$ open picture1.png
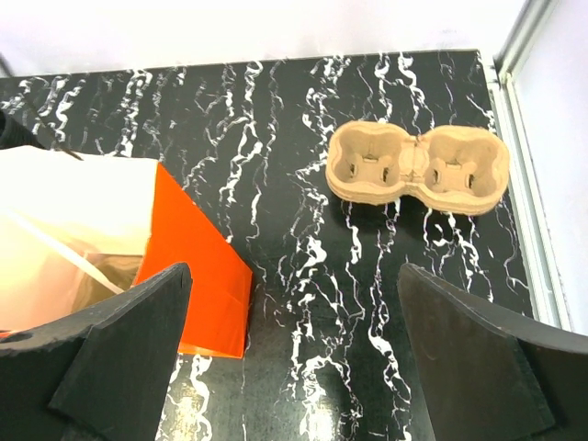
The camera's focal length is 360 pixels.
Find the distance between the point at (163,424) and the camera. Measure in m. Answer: Roughly 0.420 metres.
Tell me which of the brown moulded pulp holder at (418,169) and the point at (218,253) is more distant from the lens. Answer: The brown moulded pulp holder at (418,169).
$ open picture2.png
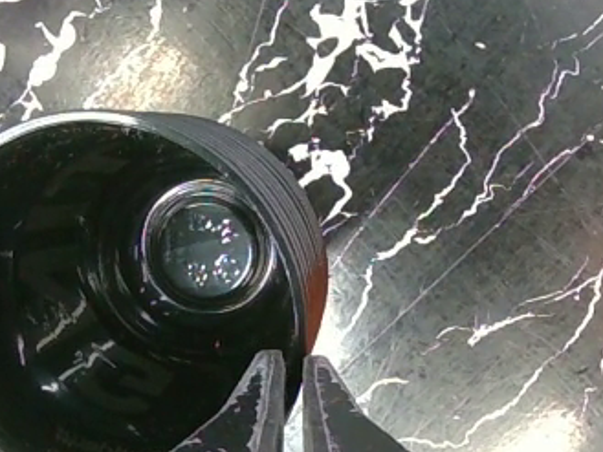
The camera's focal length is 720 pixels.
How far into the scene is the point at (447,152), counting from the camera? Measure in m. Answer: Roughly 0.283 metres.
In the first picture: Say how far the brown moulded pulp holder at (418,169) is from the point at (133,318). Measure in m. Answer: Roughly 0.397 metres.
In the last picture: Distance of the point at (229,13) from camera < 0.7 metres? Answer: Yes.
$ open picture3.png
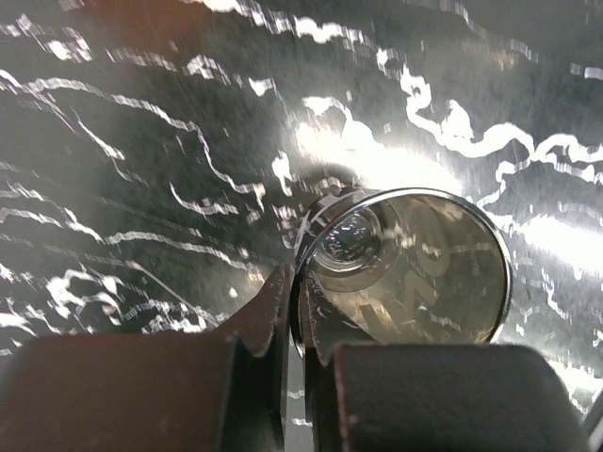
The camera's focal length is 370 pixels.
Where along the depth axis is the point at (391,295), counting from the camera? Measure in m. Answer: Roughly 0.203 metres.
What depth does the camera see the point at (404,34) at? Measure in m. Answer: Roughly 0.205 metres.
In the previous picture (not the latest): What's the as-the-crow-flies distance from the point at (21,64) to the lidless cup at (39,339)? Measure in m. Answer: Roughly 0.147 metres.
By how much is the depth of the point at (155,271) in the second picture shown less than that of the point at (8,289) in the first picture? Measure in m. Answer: 0.108 metres.
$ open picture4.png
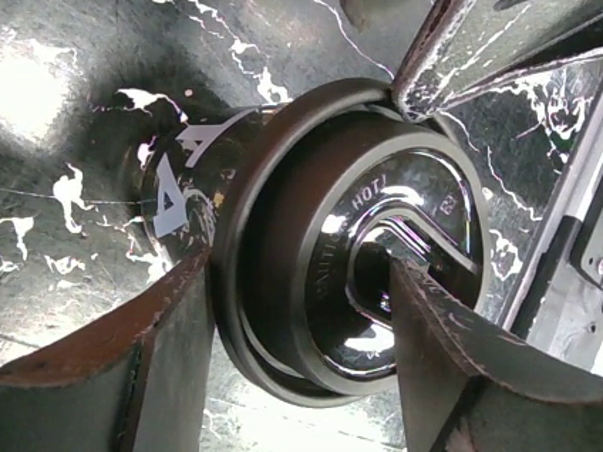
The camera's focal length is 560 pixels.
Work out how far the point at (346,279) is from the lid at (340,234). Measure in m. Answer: Roughly 0.012 metres.
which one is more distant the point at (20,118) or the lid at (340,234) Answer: The point at (20,118).
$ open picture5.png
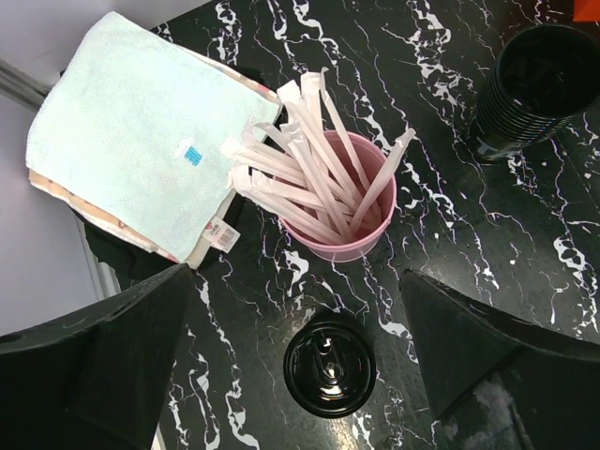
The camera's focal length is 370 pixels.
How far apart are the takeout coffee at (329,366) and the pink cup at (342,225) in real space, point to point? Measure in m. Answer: Roughly 0.144 metres.
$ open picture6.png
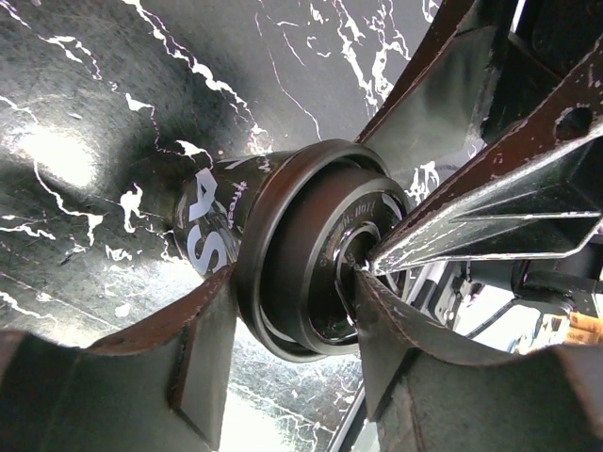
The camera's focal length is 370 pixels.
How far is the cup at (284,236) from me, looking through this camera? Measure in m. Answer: Roughly 0.120 metres.
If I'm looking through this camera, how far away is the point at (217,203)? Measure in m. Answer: Roughly 0.151 metres.
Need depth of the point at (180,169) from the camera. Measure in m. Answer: Roughly 0.195 metres.
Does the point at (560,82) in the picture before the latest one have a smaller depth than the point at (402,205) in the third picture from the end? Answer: No.
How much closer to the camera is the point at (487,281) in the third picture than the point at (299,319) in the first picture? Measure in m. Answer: 0.301 metres.
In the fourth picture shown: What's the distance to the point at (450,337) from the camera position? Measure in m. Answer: Roughly 0.090 metres.
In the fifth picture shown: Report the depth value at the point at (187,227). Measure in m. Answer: Roughly 0.458 metres.
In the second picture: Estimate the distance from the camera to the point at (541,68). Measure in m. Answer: Roughly 0.275 metres.
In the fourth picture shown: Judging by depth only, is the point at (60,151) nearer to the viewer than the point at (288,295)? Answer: No.
